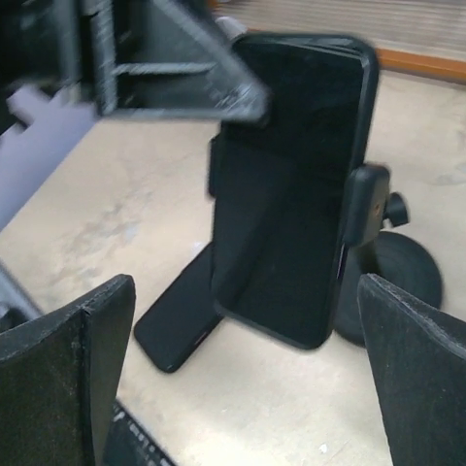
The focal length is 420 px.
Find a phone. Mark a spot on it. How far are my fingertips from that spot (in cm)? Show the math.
Where the fingertips would meet: at (246, 283), depth ≈ 15.0 cm
Phone: at (292, 155), depth ≈ 19.3 cm
Forward = object depth − fingertip depth = 19.3 − 15.0 = 4.3 cm
Right of the fingertips ≈ 2.1 cm
Down from the fingertips ≈ -5.4 cm
Distance = √(forward² + right² + down²) = √(4.3² + 2.1² + (-5.4)²) = 7.2 cm
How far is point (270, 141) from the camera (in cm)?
19.8
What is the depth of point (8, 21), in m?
0.229
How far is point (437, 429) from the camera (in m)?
0.088
